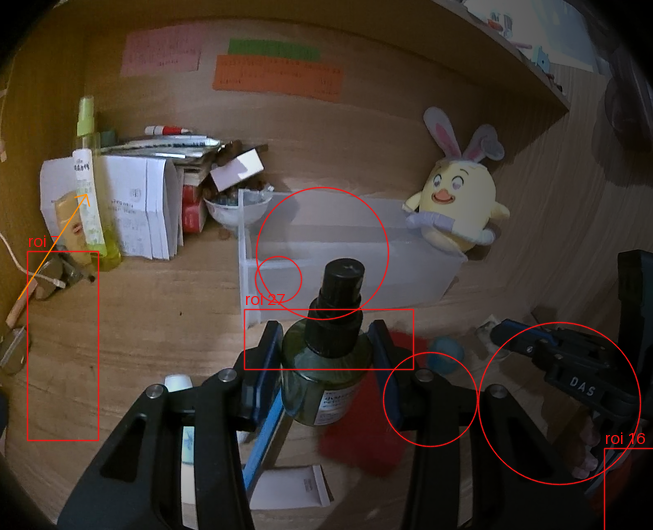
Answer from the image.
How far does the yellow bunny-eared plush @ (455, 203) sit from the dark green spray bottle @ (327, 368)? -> 0.390m
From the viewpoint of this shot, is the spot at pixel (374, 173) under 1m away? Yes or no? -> yes
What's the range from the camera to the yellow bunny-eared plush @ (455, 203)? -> 0.380m
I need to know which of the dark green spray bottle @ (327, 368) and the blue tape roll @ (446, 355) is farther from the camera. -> the blue tape roll
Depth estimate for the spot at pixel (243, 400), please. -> 0.066m
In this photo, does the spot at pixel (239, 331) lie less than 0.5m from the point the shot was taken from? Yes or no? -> yes
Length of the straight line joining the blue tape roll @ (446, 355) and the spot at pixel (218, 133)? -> 0.444m
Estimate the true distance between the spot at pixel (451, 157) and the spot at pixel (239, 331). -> 0.457m
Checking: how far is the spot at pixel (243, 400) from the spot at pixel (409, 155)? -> 0.500m
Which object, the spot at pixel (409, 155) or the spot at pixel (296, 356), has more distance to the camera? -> the spot at pixel (409, 155)
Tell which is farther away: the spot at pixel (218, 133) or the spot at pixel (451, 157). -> the spot at pixel (451, 157)
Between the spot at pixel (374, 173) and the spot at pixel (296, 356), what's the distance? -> 0.434m
